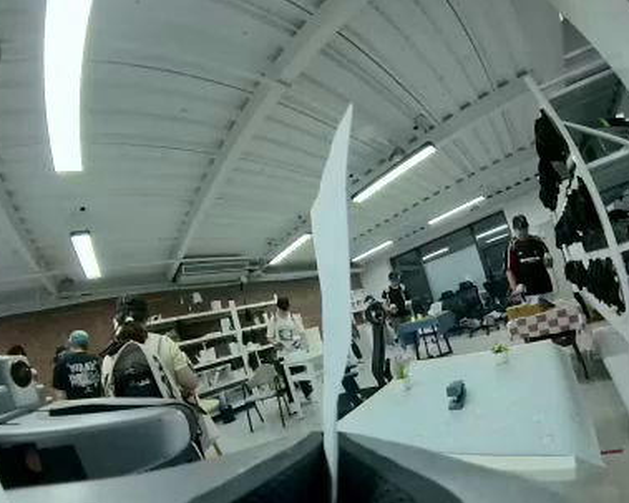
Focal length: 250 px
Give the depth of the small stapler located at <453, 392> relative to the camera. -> 53.4 cm
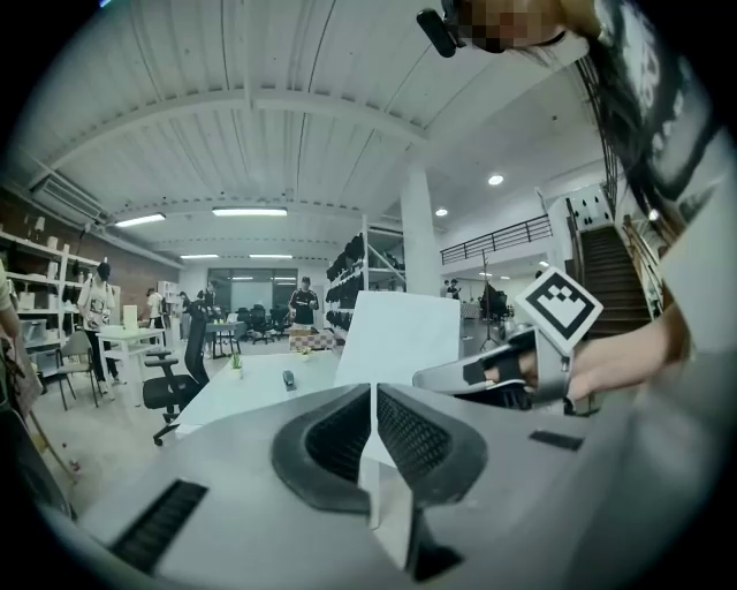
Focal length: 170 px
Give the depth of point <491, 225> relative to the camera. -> 554.7 cm
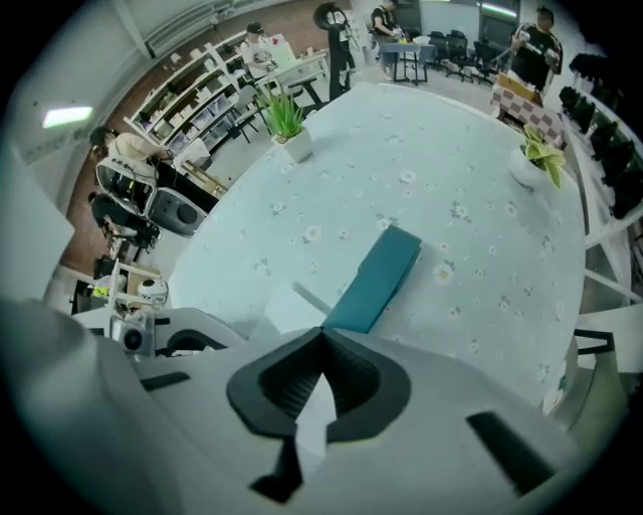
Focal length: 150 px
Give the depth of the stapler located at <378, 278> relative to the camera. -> 10.7 cm
